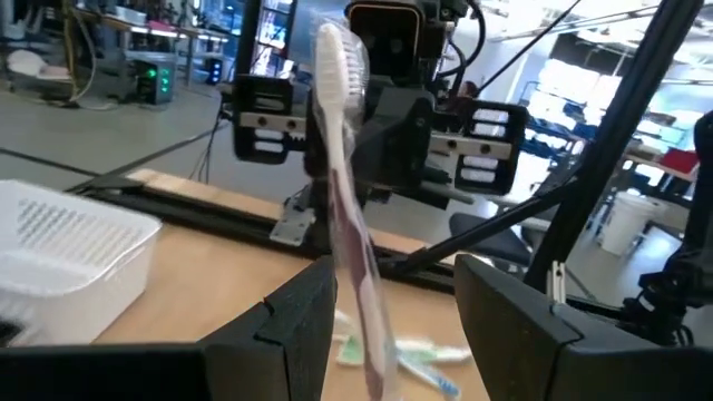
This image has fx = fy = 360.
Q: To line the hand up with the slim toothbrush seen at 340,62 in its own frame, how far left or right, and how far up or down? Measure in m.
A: 0.017 m left; 0.059 m up
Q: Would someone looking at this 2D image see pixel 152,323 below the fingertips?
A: yes
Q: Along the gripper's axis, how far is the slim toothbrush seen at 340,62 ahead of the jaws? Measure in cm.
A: 4.0 cm
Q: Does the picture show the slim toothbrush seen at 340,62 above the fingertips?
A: yes
